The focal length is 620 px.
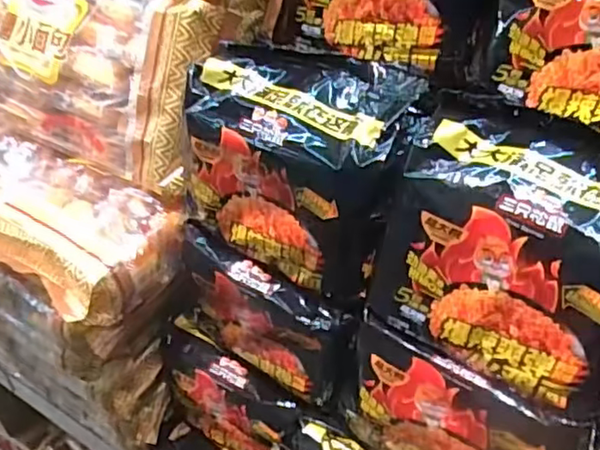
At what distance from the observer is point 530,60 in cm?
50.6

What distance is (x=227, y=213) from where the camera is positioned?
0.571 meters

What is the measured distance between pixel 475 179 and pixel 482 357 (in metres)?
0.140

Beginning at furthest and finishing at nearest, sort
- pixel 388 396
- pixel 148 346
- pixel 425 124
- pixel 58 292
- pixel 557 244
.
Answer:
pixel 148 346, pixel 58 292, pixel 388 396, pixel 425 124, pixel 557 244

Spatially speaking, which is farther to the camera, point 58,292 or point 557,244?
point 58,292

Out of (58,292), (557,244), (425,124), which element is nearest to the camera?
(557,244)

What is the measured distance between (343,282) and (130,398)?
33.0 cm

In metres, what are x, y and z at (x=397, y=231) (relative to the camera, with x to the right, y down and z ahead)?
(0.077, 0.005, 0.485)

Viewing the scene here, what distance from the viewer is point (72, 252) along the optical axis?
570 mm

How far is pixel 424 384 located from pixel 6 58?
0.551 meters

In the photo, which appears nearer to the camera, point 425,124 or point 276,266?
point 425,124

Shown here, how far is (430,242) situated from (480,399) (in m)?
0.133

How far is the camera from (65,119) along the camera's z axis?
663mm

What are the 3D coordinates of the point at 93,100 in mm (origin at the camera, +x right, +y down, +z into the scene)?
(-210, -127, 636)

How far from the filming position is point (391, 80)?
1.625ft

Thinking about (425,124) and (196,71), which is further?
(196,71)

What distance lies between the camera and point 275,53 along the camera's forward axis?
558 mm

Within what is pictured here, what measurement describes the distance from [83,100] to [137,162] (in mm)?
90

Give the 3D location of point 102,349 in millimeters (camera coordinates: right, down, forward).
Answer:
(-195, 123, 618)

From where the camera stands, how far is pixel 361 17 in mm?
569

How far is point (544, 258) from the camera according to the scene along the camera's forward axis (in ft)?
1.371

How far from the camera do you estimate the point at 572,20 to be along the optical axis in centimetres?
47.8

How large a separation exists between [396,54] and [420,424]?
0.329 metres
